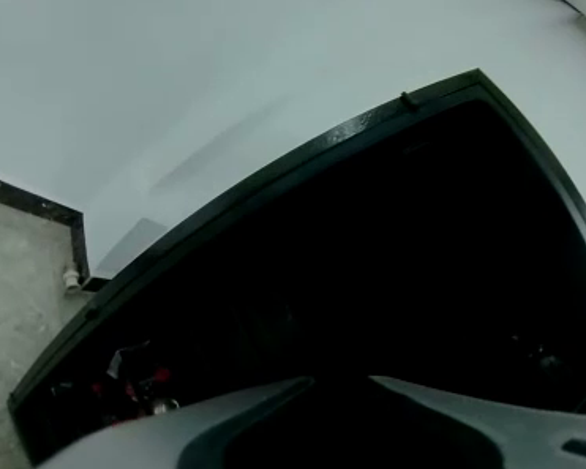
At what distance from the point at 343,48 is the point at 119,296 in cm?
89.9

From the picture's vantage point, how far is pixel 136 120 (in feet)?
2.185

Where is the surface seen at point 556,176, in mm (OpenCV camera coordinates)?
(243, -67, 143)

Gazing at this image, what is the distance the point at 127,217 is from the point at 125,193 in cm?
8.4

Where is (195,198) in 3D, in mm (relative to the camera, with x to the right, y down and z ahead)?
(-290, -110, 707)

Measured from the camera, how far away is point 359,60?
0.698 m

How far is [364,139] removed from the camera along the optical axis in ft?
0.648

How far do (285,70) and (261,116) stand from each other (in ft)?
0.574

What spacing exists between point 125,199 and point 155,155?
16.8 cm

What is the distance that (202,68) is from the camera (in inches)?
25.06

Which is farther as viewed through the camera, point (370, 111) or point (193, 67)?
point (193, 67)

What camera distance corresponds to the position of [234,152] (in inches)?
27.90

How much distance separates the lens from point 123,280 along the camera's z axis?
0.727ft

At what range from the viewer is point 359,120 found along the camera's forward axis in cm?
20.1

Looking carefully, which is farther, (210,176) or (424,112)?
(210,176)

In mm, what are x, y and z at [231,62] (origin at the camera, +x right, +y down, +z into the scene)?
(-199, -514, 655)

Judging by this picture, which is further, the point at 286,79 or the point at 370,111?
the point at 286,79

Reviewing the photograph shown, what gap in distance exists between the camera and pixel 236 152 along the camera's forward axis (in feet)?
2.323

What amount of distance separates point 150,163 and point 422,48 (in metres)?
0.995

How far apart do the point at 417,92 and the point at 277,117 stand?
578 millimetres

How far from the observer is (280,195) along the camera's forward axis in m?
0.204
